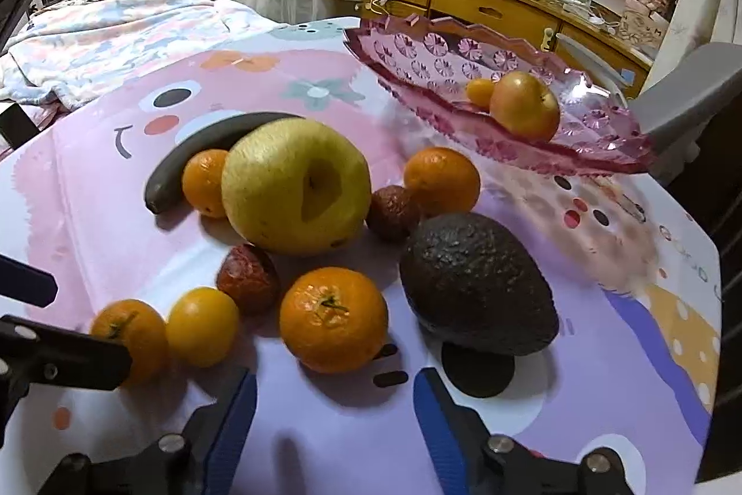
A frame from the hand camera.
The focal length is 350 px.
Which is more compact in actual size, the apple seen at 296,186 or the yellow fruit seen at 204,316? the yellow fruit
Across the image, toward the avocado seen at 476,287, which way does the yellow fruit seen at 204,316 need to go? Left or right? right
Camera directions only: what left/right, up/down and forward/back move takes the apple seen at 296,186 to the yellow fruit seen at 204,316? I need it in cm. 3.7 cm to the left; 5.3 cm down; 0.4 cm back
The apple stays where it is. Does the avocado need to move up or down in the image to get there? up
